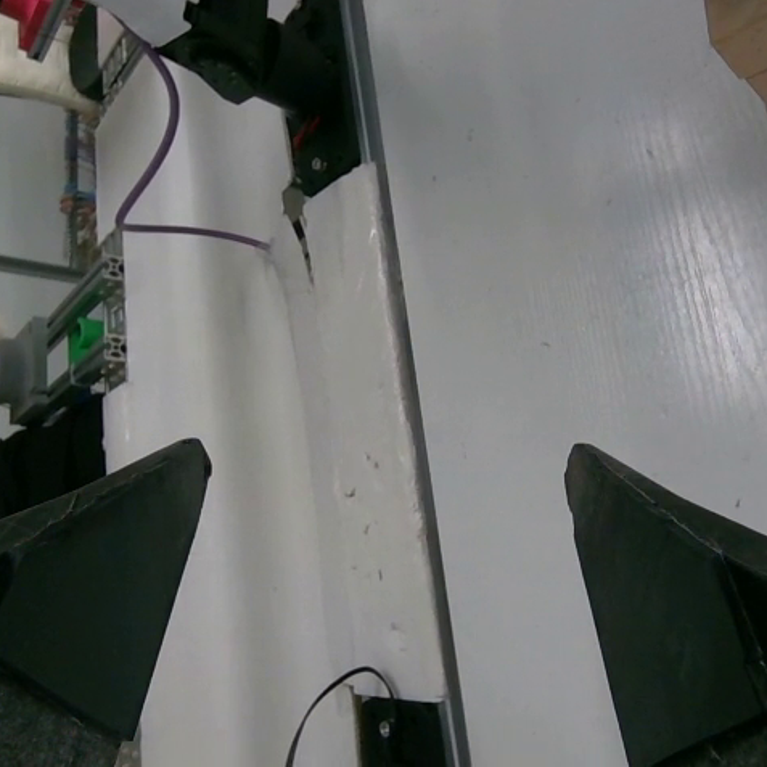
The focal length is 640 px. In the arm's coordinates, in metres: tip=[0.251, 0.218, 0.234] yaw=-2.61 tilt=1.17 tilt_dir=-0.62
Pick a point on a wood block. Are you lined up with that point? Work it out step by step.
Wood block: pixel (756, 31)
Going straight down, the gripper lands at: (722, 456)
Error right in the picture ≈ 0.058 m
Error up in the picture ≈ 0.135 m
Picture right, in the arm's axes = (cos(yaw), sin(yaw)) = (cos(-2.61), sin(-2.61)) = (-0.862, -0.507)
Picture up, in the arm's axes = (-sin(yaw), cos(yaw)) = (0.507, -0.862)
Move = error right * picture right + error up * picture up = 0.058 * (-0.862, -0.507) + 0.135 * (0.507, -0.862) = (0.018, -0.146) m
Goal = tip + move = (0.251, 0.218) + (0.018, -0.146) = (0.269, 0.072) m
Length of the move = sqrt(0.018^2 + (-0.146)^2) = 0.147 m
Lined up (within 0.02 m)? 0.147 >= 0.02, so no
